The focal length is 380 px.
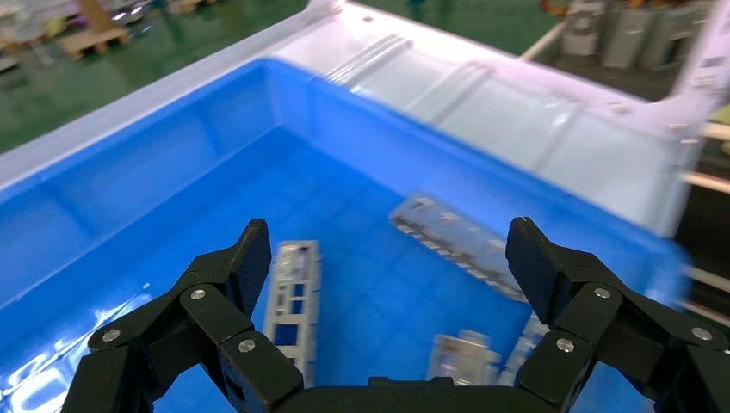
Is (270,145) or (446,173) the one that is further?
(270,145)

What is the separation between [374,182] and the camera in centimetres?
33.5

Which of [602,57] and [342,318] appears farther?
[602,57]

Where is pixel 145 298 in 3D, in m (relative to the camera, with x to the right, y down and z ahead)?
(-0.158, 0.063, 0.267)

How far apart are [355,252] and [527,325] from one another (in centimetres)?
13.0

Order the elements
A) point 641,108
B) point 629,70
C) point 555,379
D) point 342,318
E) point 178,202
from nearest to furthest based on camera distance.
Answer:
point 555,379
point 342,318
point 178,202
point 641,108
point 629,70

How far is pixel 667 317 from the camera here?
0.319 feet

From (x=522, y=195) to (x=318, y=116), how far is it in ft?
0.630

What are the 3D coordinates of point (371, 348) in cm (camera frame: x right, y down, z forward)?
(0.4, 8.9, 24.3)

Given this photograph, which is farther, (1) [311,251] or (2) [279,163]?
(2) [279,163]

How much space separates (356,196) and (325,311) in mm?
107

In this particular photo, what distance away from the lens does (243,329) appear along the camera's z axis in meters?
0.091

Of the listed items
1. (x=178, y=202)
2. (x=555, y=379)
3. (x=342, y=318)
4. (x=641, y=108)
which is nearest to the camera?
(x=555, y=379)

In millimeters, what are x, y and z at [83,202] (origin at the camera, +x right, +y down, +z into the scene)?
(-210, -6, 277)

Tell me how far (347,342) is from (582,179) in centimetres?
27.0

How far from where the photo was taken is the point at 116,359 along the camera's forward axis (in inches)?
3.31

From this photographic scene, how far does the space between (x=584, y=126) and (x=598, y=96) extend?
1.88 inches

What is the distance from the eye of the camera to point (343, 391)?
73 mm

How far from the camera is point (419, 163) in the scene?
0.299 metres

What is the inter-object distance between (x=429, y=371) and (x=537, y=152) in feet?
0.851

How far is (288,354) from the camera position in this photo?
0.214m

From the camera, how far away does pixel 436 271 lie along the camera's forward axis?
10.91 inches

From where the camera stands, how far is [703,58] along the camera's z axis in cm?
34.0
